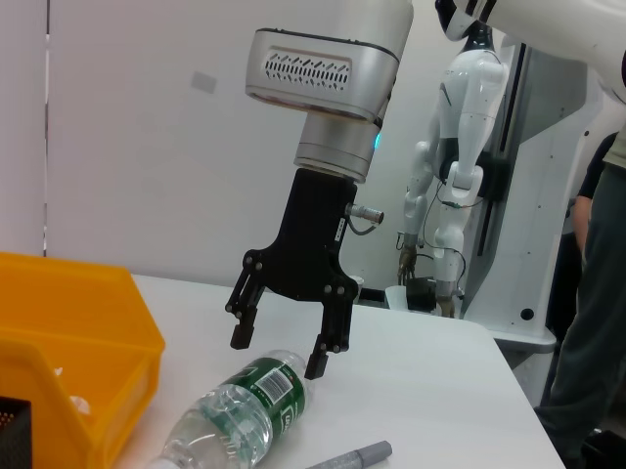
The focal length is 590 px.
**Question:** If I'm looking through this camera, how far away is point (35, 197), in centimeters?
**Answer:** In camera coordinates, point (35, 197) has a depth of 76.2 centimeters.

**Question:** What margin of depth does point (499, 428) have over point (336, 339), in centimeters?
**Answer:** The offset in depth of point (499, 428) relative to point (336, 339) is 8.2 centimeters.

**Question:** Camera-wise, point (70, 275) or point (260, 128), which is closer?
**Answer:** Between point (70, 275) and point (260, 128), the one closer to the camera is point (70, 275).

